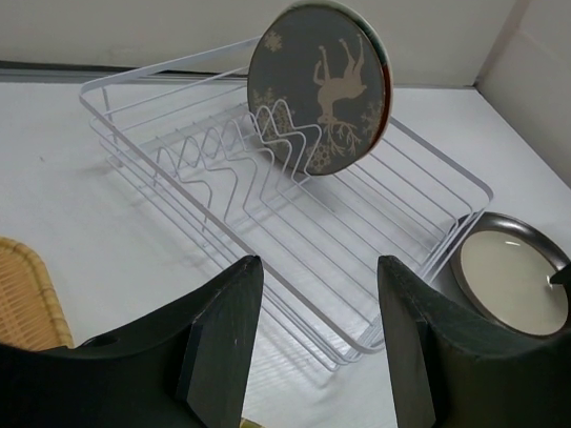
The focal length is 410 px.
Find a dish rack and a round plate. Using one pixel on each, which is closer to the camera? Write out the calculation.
Dish rack: at (187, 143), depth ~ 57.4 cm
Round plate: at (315, 61), depth ~ 51.7 cm
Compare the depths: 51.7 < 57.4
Answer: round plate
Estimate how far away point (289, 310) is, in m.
0.456
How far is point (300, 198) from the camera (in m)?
0.574
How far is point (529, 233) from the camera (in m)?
0.658
